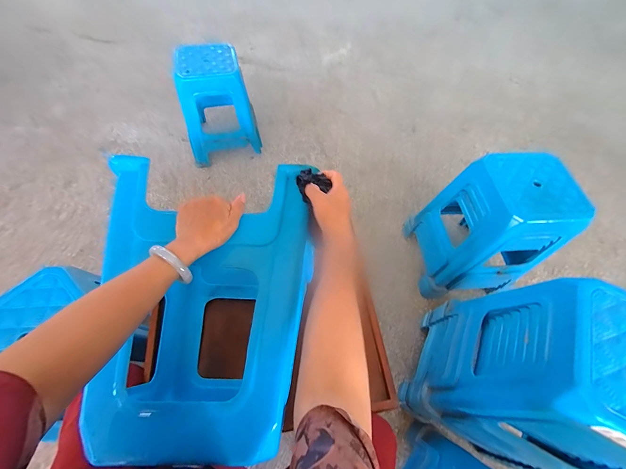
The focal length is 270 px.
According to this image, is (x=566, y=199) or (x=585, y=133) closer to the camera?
(x=566, y=199)

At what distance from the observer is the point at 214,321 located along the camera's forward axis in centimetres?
71.2

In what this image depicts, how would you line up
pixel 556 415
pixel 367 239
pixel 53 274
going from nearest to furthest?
pixel 556 415
pixel 53 274
pixel 367 239

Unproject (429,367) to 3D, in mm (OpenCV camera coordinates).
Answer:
(370, 426, 858)

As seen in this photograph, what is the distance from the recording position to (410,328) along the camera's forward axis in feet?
3.63

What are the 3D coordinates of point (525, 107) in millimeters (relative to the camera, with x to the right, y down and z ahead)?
(1601, -959, 2026)

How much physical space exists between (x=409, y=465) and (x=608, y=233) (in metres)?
1.60

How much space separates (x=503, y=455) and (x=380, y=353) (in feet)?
1.76

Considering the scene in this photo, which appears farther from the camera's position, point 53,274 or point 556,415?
point 53,274

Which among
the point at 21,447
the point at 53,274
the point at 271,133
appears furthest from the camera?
the point at 271,133

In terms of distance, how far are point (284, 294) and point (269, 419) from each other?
0.17 m

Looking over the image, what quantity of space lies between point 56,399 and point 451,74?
2.85 metres

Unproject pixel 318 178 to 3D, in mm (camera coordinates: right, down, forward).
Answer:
(9, -97, 468)

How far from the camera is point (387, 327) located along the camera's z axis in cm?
110.4

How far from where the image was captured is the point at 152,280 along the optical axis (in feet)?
1.15

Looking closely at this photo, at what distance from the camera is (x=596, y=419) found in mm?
420

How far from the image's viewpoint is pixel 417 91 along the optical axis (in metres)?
2.11

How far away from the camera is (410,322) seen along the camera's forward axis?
3.674 feet

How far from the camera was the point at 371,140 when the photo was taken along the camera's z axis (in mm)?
1678

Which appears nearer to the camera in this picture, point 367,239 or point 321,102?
point 367,239

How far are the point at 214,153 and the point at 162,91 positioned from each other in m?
0.48

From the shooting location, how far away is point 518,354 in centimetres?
58.6

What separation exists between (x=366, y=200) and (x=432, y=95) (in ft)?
4.12
